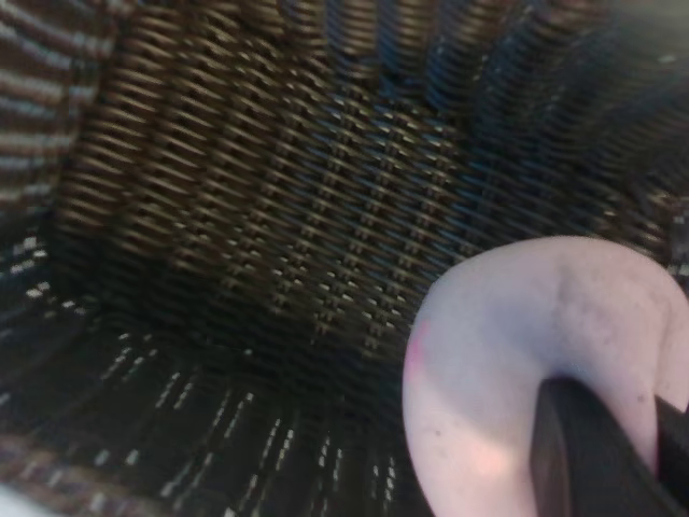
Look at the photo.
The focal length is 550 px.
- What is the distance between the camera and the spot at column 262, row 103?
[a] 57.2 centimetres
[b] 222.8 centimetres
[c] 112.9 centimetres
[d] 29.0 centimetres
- [d]
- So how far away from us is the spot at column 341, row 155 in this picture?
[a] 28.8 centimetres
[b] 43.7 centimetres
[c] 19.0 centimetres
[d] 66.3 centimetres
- [a]
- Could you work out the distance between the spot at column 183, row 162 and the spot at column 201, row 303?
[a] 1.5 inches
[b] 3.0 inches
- [b]
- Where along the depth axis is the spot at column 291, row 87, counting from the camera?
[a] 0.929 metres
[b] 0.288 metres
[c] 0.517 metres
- [b]
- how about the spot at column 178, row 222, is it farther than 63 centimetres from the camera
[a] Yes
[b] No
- [b]
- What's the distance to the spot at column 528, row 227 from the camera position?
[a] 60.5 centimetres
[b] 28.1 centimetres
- [b]
